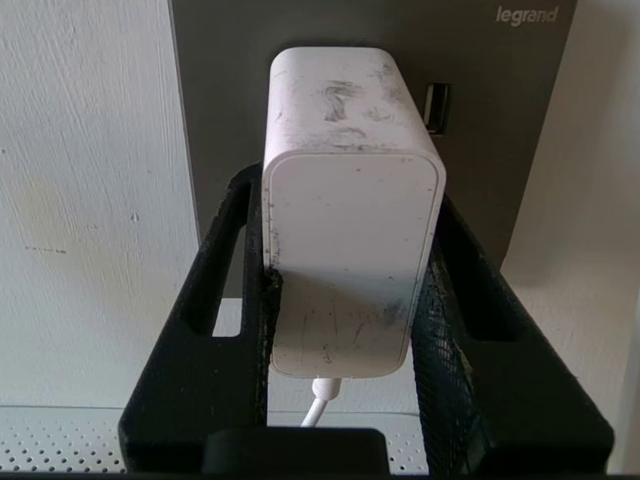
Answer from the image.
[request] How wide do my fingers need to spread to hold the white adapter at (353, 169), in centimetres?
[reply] 3.0 cm
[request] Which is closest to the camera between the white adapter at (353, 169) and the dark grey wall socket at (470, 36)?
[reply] the white adapter
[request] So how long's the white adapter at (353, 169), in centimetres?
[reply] 7.4 cm
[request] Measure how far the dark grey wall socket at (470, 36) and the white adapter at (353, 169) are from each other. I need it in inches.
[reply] 2.3 in
